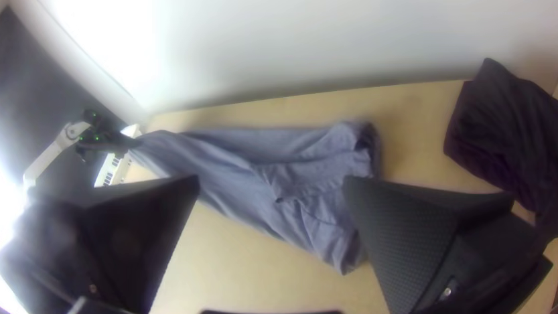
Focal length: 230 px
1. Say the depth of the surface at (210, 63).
~66.5 cm
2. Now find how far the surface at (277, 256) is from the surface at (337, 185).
~15.7 cm
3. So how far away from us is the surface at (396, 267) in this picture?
~6.8 cm
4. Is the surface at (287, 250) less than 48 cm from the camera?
Yes
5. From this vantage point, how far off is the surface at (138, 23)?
~55.0 cm
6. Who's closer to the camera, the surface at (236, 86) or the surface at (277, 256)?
The surface at (277, 256)
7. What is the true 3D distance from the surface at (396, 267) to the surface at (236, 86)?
~75.5 cm
